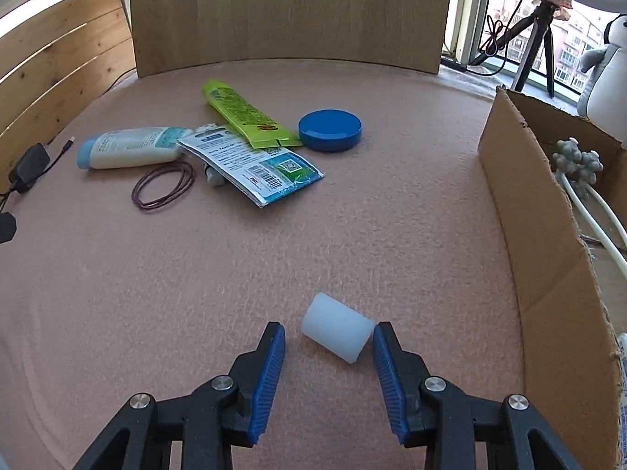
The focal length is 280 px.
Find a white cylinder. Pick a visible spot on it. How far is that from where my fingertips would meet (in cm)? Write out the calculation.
Where the fingertips would meet: at (329, 335), depth ≈ 12.9 cm
White cylinder: at (336, 334), depth ≈ 11.6 cm
Ahead = object depth - fingertip depth = 11.6 - 12.9 = -1.3 cm
Right of the fingertips ≈ 0.3 cm
Down from the fingertips ≈ -0.4 cm
Distance = √(ahead² + right² + down²) = √((-1.3)² + 0.3² + (-0.4)²) = 1.4 cm
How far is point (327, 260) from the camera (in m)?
0.15
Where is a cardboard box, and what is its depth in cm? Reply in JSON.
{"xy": [552, 251], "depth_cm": 10.0}
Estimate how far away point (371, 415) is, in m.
0.11
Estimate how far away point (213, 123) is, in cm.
21.9
